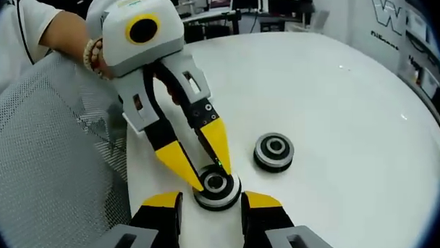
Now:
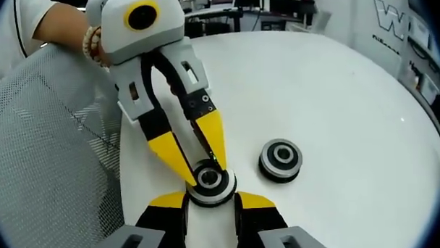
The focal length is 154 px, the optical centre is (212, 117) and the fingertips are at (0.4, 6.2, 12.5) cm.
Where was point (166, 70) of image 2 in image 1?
[168, 80]
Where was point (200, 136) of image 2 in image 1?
[205, 143]
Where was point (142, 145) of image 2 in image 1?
[148, 152]
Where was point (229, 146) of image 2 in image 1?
[232, 151]
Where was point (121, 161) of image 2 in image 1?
[129, 167]
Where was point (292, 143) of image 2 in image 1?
[284, 137]
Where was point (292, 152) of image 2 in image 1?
[284, 144]
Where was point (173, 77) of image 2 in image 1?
[175, 86]
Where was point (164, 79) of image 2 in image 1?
[165, 88]
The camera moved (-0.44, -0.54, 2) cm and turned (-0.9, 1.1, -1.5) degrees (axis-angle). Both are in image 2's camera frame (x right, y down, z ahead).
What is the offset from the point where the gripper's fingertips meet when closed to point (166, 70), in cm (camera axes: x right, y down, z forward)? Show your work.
Same point in image 1: (168, 80)
Lens distortion: small
With the camera's turn undone = (168, 80) rotated by (0.9, -1.1, 1.5) degrees = (166, 76)
Shift in y = 76 − 70 = 6 px, too small to triangulate
Depth by eye ≈ 14.0 cm
Right of the camera ≈ -4.4 cm
Down from the camera ≈ -4.5 cm
Offset = (right, down, depth) − fingertips = (-4.4, -4.5, 14.0) − (0.4, 6.2, 12.5) = (-4.8, -10.7, 1.5) cm
Would the fingertips close on that exact spot? no
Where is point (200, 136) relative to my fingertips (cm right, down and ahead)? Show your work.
Same point in image 1: (205, 143)
Lens distortion: small
With the camera's turn undone = (205, 143) rotated by (0.9, -1.1, 1.5) degrees = (201, 140)
Shift in y = 140 − 136 = 4 px, too small to triangulate
Depth by eye ≈ 13.2 cm
Right of the camera = (x − centre x) × depth ÷ focal length = (200 − 212) × 13.2 ÷ 154 = -1.0 cm
Down from the camera = (y − centre y) × depth ÷ focal length = (136 − 117) × 13.2 ÷ 154 = 1.6 cm
Offset = (right, down, depth) − fingertips = (-1.0, 1.6, 13.2) − (0.4, 6.2, 12.5) = (-1.4, -4.6, 0.7) cm
Would the fingertips close on that exact spot? no
